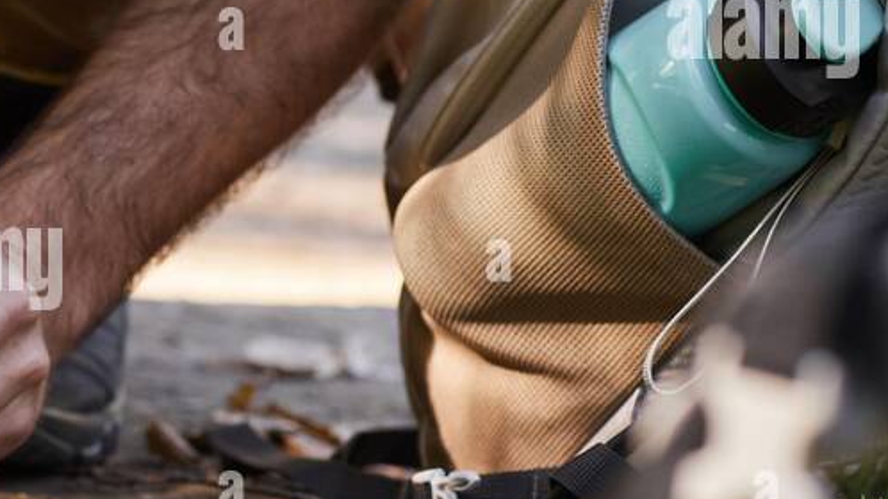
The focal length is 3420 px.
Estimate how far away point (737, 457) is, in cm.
111.5
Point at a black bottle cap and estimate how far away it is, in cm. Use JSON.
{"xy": [780, 56], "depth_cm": 141.6}
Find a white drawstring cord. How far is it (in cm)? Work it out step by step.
Pixel: (721, 271)
Edges: (644, 385), (822, 157)
Size in pixels = √((822 − 644)² + (385 − 157)²) = 289 px
Actual size ≈ 12.3 cm
Distance = focal length × actual size ÷ size in pixels = 3420 × 12.3 ÷ 289 = 145.6 cm
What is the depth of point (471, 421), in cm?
158.6
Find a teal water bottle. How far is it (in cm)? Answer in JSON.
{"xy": [739, 86], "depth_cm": 142.7}
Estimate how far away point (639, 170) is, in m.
1.471
